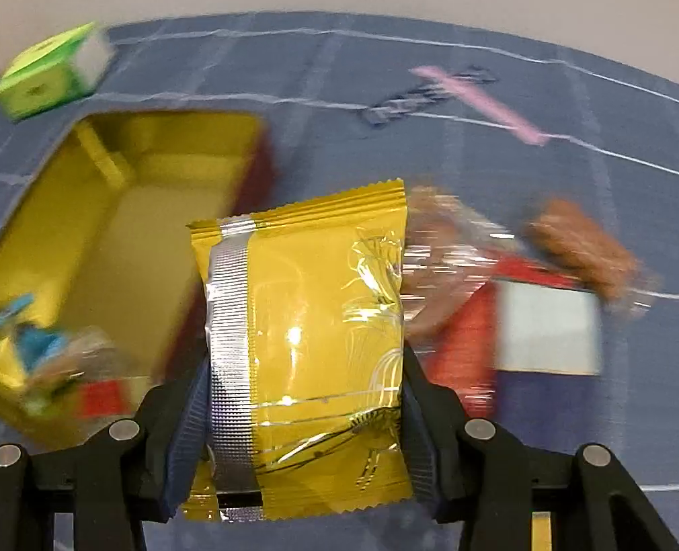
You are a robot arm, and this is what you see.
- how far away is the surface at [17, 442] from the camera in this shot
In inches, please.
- 7.8 in
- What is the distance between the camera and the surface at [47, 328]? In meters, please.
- 0.234 m
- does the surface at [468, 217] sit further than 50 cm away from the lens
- no
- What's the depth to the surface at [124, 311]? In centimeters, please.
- 24.3 cm
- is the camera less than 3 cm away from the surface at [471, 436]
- no
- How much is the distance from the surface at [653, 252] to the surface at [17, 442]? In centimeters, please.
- 45.8 cm
